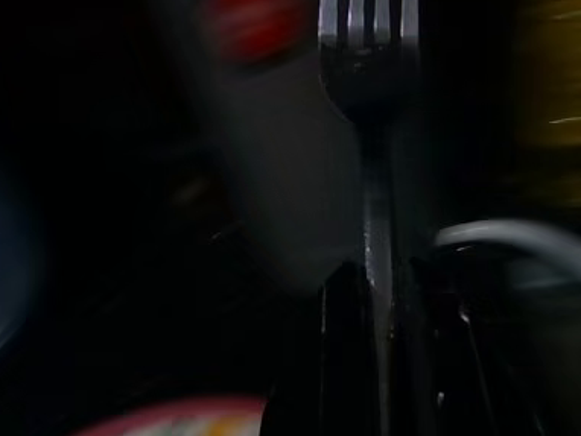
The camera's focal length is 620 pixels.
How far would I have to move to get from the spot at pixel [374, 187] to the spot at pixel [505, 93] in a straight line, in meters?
0.259 meters
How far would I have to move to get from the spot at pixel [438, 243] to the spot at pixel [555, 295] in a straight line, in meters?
0.069 meters
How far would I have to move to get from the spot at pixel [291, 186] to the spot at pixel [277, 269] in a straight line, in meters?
0.062 meters
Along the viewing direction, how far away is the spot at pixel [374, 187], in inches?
4.4 inches
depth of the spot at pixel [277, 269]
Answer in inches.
13.2 inches
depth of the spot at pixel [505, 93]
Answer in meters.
0.339 meters
